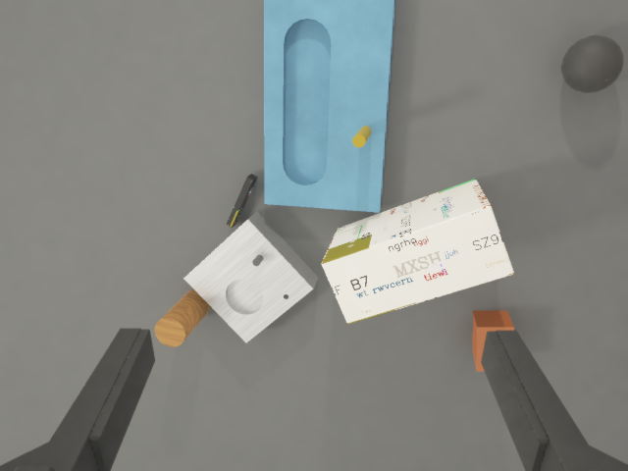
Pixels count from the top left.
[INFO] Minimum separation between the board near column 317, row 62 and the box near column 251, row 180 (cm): 1.1
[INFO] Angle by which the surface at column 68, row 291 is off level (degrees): 0
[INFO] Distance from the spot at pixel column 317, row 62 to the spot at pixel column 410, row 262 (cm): 18.7
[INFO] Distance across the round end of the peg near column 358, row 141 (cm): 1.0
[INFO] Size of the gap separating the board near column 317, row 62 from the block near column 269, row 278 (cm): 1.7
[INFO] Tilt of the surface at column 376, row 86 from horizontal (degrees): 0
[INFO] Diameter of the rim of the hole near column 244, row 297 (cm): 3.7
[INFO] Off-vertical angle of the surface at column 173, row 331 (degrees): 90
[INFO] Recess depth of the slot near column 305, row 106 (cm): 0.9
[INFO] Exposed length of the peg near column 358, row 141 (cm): 6.1
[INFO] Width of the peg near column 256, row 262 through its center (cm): 0.7
